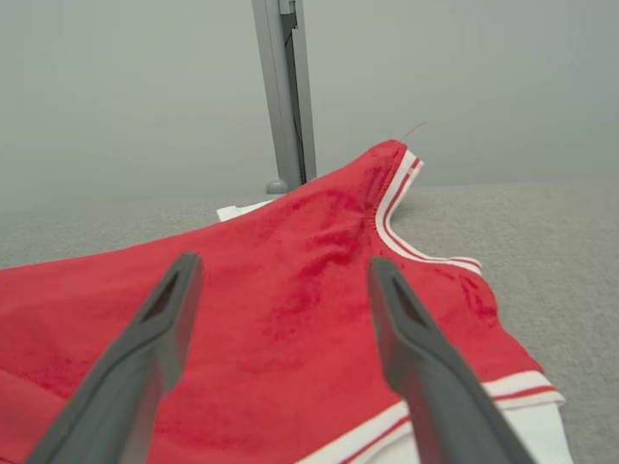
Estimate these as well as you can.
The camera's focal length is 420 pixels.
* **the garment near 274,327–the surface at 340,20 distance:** 47.6 cm
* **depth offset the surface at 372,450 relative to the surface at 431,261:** -9.7 cm
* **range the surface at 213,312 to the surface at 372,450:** 10.2 cm
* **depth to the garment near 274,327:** 21.2 cm
